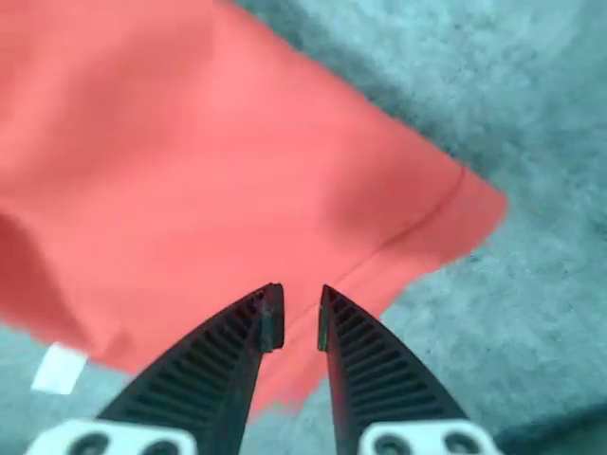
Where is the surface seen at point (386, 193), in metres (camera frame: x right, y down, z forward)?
(0.026, -0.012, 0.151)

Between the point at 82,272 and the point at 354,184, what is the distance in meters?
0.117

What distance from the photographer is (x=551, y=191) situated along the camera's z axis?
0.484ft

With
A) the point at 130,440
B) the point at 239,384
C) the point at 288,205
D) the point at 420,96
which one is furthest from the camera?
the point at 288,205

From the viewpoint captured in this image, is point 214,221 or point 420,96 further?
point 214,221

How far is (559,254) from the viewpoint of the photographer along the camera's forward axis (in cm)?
15.8

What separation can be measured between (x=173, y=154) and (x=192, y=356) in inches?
3.14

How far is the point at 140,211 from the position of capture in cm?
16.1

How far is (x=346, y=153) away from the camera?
0.145 meters

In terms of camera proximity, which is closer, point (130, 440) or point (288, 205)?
point (130, 440)

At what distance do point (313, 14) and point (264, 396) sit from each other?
16.5 cm

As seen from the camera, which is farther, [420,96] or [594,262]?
[594,262]

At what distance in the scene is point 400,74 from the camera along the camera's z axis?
0.436ft

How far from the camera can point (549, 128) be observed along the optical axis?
0.138 m

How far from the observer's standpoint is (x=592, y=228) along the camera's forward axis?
153 millimetres

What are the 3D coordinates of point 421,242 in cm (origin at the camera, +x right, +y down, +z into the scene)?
(4.1, 0.5, 15.9)

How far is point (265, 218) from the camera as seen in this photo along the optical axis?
0.523ft

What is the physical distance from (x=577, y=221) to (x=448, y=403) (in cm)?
10.3

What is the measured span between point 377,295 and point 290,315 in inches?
1.48

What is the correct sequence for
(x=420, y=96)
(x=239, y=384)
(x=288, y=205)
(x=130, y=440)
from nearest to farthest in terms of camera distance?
(x=130, y=440) → (x=239, y=384) → (x=420, y=96) → (x=288, y=205)

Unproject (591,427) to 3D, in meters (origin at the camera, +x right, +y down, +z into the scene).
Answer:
(0.129, 0.092, 0.197)

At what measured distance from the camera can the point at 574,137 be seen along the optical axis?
0.139 meters

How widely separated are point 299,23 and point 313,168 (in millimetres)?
45
